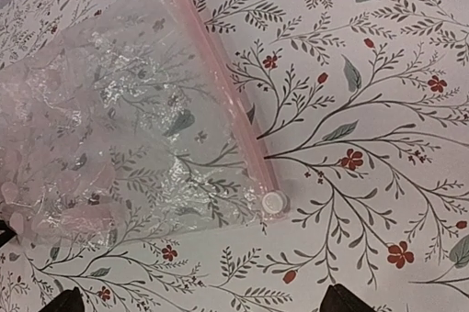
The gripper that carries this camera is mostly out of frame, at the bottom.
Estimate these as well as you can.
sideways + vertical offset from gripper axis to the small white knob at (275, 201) Move the gripper 5.6 cm to the right and 4.3 cm down.
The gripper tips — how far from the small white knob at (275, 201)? 14.1 cm from the fingertips.
